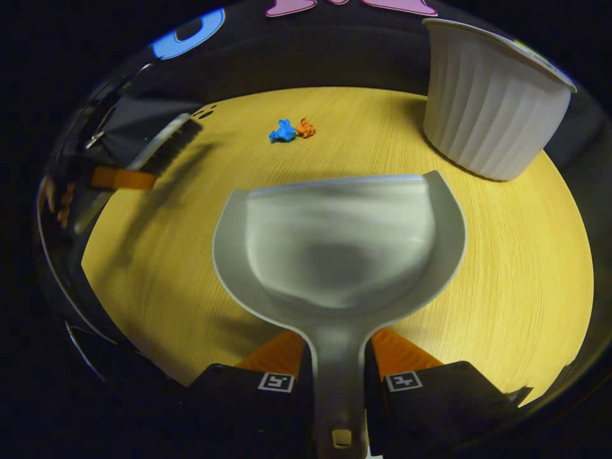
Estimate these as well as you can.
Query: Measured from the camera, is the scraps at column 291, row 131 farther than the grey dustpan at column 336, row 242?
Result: yes
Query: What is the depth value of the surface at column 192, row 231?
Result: ~24.0 centimeters
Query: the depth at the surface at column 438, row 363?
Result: ~6.3 centimeters
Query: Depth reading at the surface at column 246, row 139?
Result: ~32.5 centimeters
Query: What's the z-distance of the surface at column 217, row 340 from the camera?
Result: ~16.3 centimeters
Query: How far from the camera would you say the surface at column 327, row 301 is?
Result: ~15.2 centimeters
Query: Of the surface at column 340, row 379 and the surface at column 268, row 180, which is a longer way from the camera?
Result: the surface at column 268, row 180
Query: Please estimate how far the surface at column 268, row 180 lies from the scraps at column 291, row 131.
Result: ~10.2 centimeters
